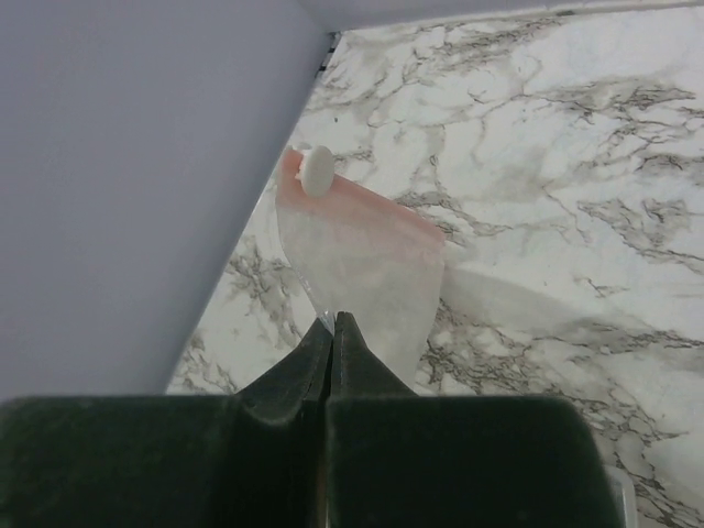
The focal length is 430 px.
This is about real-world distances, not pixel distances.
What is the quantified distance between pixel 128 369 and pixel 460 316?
0.497 metres

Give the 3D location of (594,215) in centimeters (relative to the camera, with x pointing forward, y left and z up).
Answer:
(31.2, -17.5, 3.7)

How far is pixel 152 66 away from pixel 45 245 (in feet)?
0.810

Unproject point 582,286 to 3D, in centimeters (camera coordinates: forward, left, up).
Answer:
(30.3, -16.1, -1.4)

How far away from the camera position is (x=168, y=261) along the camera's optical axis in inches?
23.67

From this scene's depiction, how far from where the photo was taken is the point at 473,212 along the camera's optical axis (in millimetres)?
377

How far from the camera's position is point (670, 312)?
0.266 m

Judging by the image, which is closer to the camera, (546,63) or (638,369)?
(638,369)

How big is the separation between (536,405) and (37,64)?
58.1cm

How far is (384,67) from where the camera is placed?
20.27 inches

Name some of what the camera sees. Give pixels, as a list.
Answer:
- zipper (317, 172)

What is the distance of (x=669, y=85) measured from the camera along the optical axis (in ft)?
1.006

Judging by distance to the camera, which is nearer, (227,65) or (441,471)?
(441,471)

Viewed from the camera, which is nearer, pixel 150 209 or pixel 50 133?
pixel 50 133

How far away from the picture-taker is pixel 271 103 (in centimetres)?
62.5

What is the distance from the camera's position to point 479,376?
33.0cm

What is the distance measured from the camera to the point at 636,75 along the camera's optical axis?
324mm

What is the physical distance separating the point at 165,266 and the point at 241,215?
0.128 m
